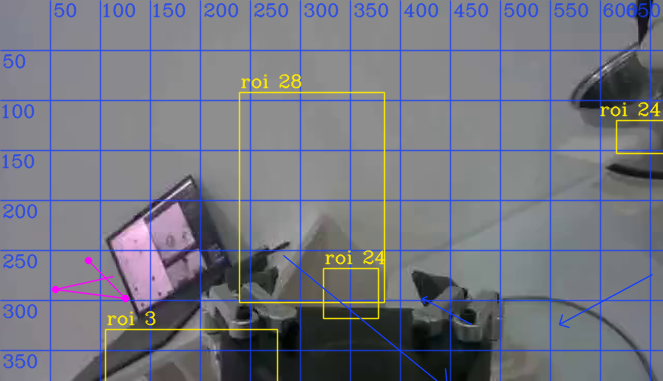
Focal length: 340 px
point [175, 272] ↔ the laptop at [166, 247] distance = 6.8 centimeters
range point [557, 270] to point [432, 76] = 39.3 centimeters
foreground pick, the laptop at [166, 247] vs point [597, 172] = Point [597, 172]
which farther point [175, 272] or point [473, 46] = Point [175, 272]
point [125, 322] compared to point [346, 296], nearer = Point [346, 296]
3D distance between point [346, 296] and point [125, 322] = 73.2 centimeters
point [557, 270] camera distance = 48.8 centimeters
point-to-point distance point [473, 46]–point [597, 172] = 32.9 centimeters
